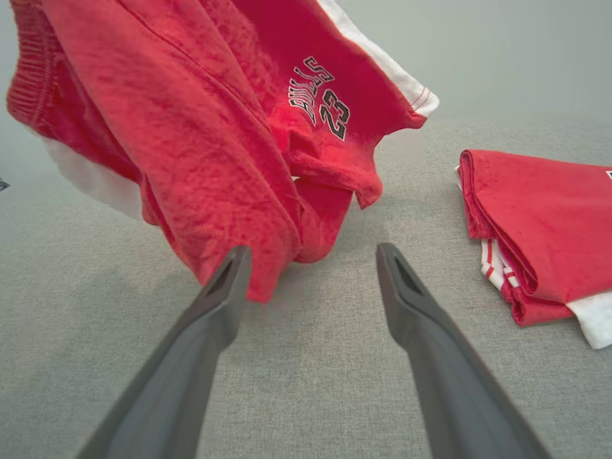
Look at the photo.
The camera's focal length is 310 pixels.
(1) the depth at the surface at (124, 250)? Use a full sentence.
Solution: The camera sees the surface at (124, 250) at a depth of 33.3 centimeters.
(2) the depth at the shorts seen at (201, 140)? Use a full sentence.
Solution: The camera sees the shorts seen at (201, 140) at a depth of 15.4 centimeters.
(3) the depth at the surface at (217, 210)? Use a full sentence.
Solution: The camera sees the surface at (217, 210) at a depth of 16.2 centimeters.
